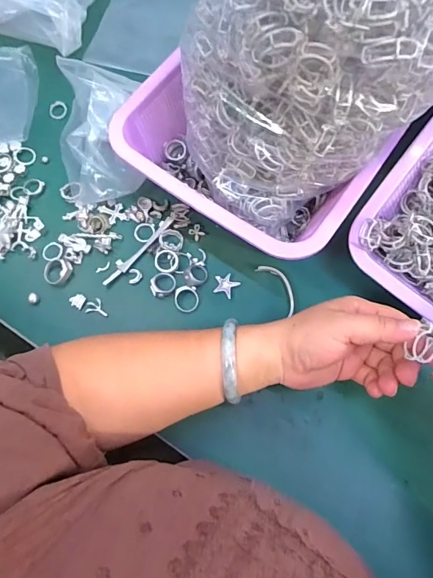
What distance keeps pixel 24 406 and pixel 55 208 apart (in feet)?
0.760

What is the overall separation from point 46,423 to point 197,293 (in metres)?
0.181

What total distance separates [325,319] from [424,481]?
0.186 meters

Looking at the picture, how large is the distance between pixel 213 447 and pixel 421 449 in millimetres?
183

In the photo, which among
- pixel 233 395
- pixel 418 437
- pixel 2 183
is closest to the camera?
pixel 233 395

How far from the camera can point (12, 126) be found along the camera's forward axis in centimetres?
45.2

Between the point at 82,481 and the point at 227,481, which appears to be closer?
the point at 82,481

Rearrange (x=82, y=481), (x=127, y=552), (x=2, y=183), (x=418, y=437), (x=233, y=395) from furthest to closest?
(x=2, y=183)
(x=418, y=437)
(x=233, y=395)
(x=82, y=481)
(x=127, y=552)

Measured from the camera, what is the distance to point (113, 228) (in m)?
0.422

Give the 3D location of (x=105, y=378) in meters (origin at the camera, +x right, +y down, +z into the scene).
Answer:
(-0.083, 0.067, 0.306)

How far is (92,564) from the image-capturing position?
191 mm

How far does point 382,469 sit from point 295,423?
0.271 feet

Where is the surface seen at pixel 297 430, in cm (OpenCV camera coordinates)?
(7.2, 12.6, 36.4)

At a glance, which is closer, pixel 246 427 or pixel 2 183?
pixel 246 427

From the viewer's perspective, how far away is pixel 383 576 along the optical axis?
12.98 inches

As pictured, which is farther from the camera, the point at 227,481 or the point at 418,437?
the point at 418,437

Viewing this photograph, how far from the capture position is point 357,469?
1.169 ft

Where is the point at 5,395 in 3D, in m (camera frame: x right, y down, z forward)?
(-0.138, 0.069, 0.266)

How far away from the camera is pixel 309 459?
359mm

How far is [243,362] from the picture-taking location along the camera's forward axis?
31.2cm

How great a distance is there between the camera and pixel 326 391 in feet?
1.224

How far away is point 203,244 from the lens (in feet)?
1.370

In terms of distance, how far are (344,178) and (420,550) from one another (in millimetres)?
318
